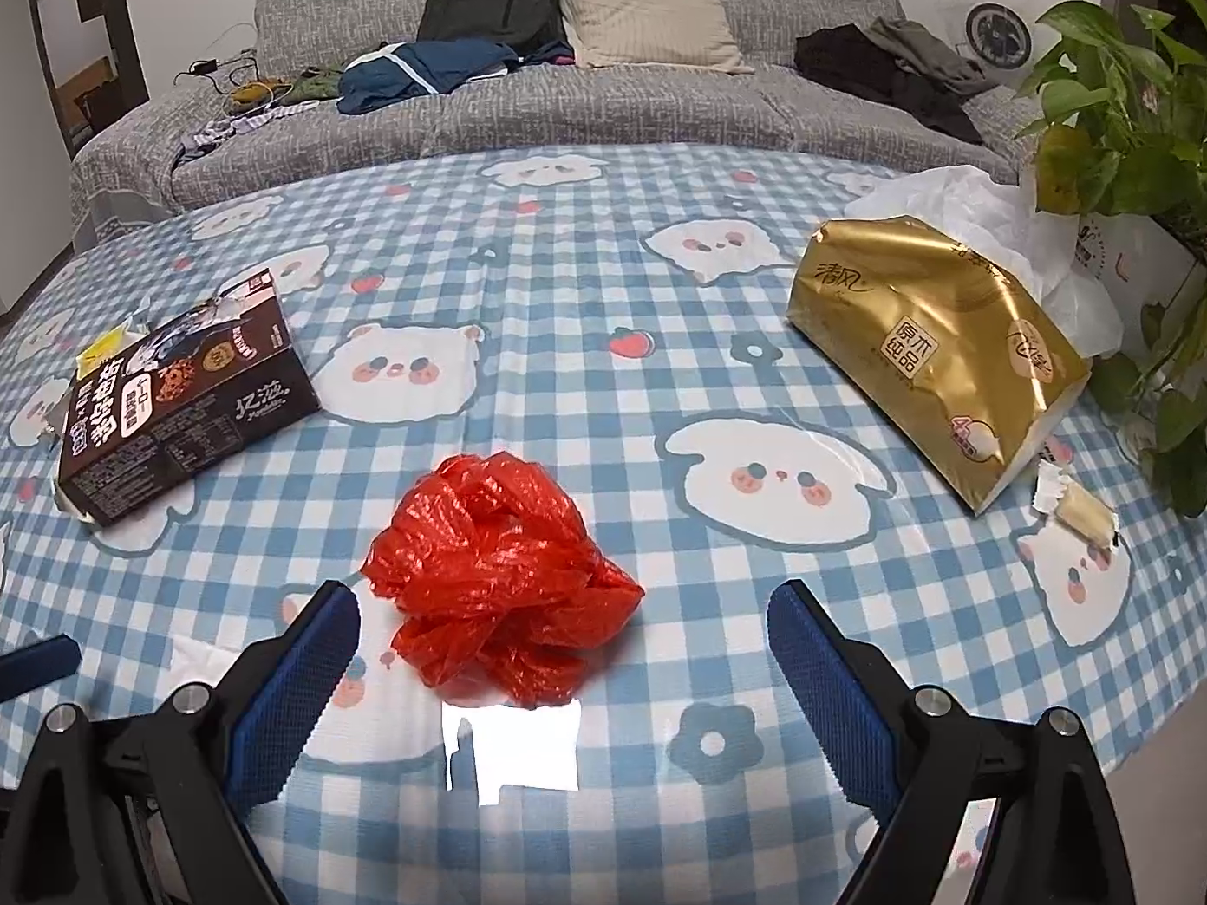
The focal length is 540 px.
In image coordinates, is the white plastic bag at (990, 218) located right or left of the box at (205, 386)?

Right

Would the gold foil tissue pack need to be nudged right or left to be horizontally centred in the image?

Left

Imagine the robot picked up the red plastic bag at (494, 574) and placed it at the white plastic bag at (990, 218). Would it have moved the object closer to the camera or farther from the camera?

Farther

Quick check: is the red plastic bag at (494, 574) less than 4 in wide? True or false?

True

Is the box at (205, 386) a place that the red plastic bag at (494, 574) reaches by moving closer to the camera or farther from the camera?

Farther

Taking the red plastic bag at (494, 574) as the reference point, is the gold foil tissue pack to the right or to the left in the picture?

Right

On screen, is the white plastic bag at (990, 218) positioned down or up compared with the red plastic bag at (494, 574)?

Up

